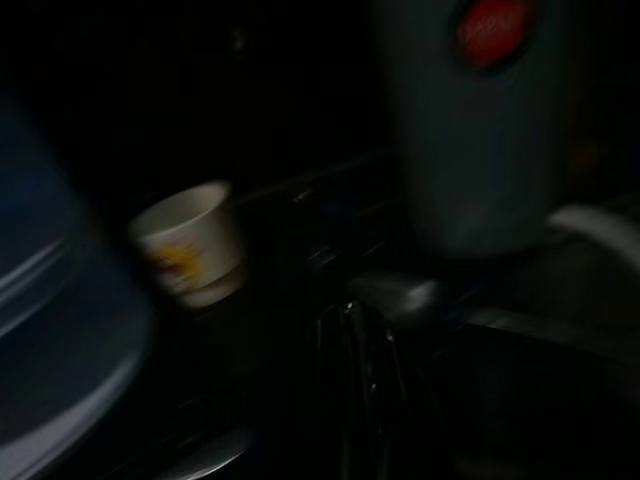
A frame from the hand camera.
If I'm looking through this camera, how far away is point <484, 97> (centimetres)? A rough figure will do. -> 24 centimetres
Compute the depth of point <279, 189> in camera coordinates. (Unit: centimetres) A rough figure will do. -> 41 centimetres
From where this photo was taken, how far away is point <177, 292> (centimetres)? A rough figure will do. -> 34 centimetres
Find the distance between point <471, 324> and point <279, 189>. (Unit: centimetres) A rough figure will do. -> 24 centimetres
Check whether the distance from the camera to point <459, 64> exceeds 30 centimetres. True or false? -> False
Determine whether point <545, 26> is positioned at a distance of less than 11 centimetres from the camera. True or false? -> False
